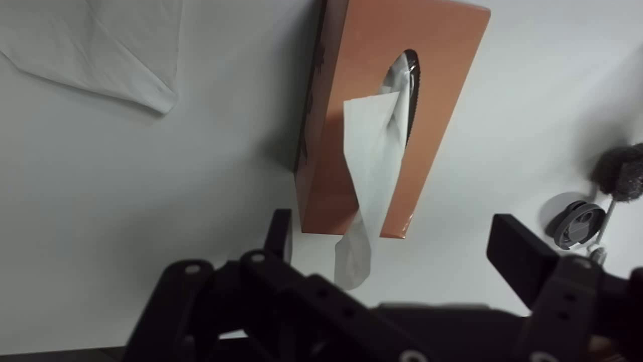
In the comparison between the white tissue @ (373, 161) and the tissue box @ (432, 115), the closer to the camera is the white tissue.
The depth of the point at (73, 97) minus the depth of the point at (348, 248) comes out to 11.2 cm.
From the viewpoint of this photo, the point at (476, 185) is 53.7 cm away.
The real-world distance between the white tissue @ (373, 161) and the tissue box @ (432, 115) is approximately 9.6 cm.
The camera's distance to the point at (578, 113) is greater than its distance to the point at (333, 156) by 15.5 cm.
